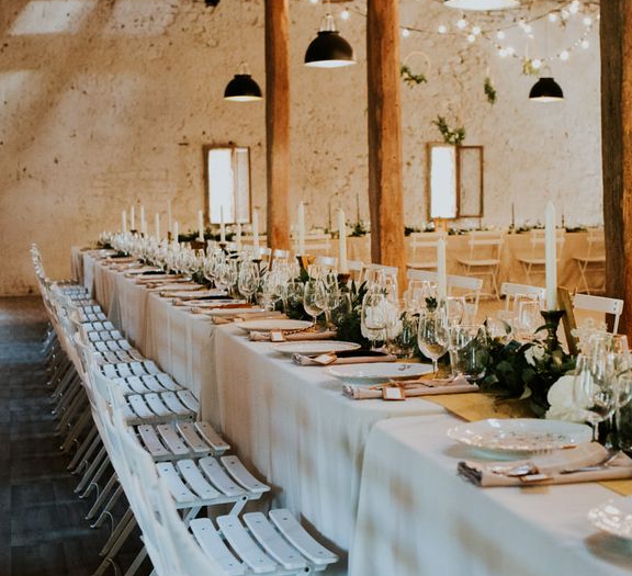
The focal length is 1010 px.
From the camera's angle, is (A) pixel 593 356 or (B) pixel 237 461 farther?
(B) pixel 237 461

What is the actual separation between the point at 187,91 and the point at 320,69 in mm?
2153

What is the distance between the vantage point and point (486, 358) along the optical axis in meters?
2.64

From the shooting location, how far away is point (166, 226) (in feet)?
51.0

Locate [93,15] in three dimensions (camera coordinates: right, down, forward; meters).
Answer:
(-3.27, -4.00, 14.92)

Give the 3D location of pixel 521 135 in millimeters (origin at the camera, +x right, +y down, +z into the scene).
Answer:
(3392, -2513, 16813)

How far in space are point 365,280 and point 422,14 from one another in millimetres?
12817

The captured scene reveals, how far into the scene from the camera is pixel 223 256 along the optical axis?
5.90m

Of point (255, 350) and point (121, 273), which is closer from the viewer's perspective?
point (255, 350)

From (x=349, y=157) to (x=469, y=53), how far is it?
261cm

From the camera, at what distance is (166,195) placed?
15.3m

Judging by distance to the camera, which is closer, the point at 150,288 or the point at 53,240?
the point at 150,288

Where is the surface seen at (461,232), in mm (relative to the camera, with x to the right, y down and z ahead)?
(1835, -705, 12825)

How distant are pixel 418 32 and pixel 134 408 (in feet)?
42.9

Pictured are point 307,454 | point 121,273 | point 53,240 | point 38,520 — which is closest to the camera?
point 307,454

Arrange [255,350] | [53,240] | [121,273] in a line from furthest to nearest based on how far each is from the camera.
1. [53,240]
2. [121,273]
3. [255,350]

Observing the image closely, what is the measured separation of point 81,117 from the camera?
14.9m

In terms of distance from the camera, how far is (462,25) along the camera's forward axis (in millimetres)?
16406

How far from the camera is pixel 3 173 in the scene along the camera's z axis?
1462cm

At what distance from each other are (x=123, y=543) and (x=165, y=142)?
1190cm

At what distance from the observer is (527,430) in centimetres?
219

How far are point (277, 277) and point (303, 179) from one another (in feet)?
37.6

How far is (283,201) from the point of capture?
10996mm
